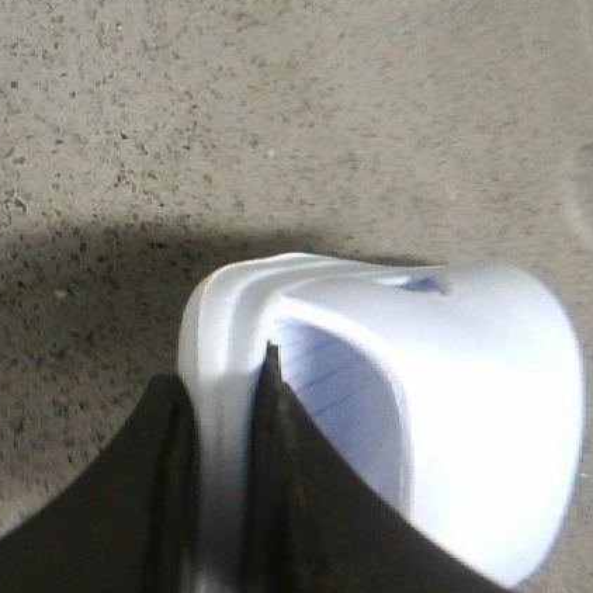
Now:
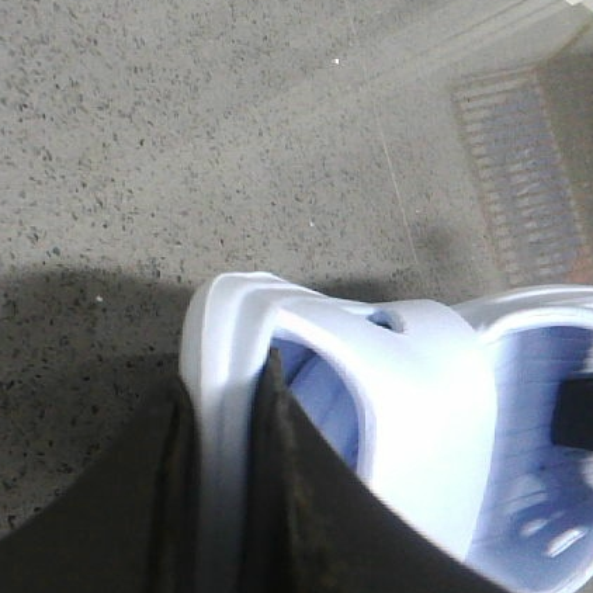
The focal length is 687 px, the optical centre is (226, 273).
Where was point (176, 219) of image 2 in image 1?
[373, 112]
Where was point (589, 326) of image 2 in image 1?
out of view
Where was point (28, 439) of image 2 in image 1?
hidden
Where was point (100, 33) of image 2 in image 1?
out of view
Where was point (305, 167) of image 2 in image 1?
[497, 41]
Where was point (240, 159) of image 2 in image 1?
[434, 41]
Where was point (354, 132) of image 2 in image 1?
out of view
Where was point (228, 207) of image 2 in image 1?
[421, 93]
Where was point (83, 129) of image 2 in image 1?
[292, 31]
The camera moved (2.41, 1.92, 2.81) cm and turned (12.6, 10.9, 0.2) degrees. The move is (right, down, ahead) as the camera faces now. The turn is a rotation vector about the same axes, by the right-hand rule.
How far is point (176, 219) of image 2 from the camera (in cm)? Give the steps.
Match in image 1: (373, 112)
Lens distortion: small
Without the rotation = (373, 112) rotated by (-12.6, -10.9, -0.2) degrees = (237, 268)
Parallax in x = 237 − 176 = 61 px
Pixels from centre = 237 − 226 = 11 px
Depth = (focal length × move right − pixels from centre × move ahead) / parallax = (687 × 2.41 − 11 × 2.81) / 61 = (1655.67 − 30.91) / 61 = 1624.76 / 61 = 26.6 cm
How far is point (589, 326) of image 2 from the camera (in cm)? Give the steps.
Match in image 1: out of view, so can't triangulate
Estimated depth ≈ 25.9 cm
